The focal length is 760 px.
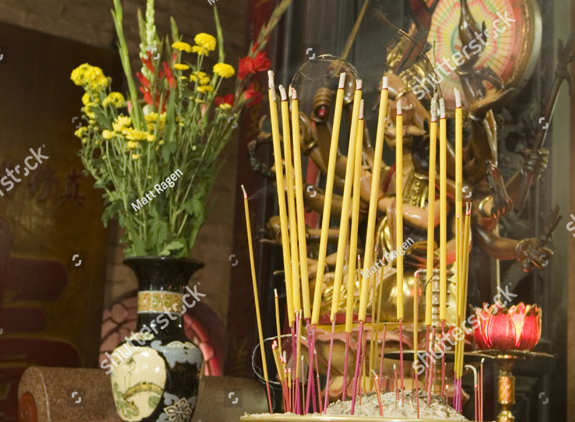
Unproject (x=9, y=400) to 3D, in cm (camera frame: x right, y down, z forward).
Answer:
(-111, 75, 306)

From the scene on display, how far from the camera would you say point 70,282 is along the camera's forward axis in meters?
3.34

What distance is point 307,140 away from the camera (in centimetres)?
236

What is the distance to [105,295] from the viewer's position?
3.63 meters

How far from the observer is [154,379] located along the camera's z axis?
4.86 ft

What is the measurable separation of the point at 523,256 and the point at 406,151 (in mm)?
484

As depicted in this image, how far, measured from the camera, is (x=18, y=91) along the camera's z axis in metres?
3.29

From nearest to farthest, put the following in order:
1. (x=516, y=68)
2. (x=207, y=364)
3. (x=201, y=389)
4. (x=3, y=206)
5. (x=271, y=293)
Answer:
(x=201, y=389), (x=516, y=68), (x=271, y=293), (x=3, y=206), (x=207, y=364)

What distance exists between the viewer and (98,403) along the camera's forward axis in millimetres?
1761

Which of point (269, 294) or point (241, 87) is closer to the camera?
point (241, 87)

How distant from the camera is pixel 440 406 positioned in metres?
0.75

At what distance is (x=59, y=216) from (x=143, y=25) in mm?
1755

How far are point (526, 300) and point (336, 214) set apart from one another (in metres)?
0.65

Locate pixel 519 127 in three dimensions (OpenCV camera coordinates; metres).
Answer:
(0.64, -0.23, 2.08)

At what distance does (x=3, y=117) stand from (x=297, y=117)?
109 inches

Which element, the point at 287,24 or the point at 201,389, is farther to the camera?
the point at 287,24

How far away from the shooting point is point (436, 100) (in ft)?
2.67

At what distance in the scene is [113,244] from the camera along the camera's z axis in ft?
12.1

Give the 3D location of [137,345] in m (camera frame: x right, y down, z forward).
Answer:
(-0.30, 0.27, 1.51)

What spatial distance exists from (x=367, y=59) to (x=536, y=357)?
1098 millimetres

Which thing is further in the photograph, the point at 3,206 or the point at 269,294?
the point at 3,206

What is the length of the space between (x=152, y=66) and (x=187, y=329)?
2261mm

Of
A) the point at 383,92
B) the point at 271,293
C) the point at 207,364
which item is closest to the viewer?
the point at 383,92
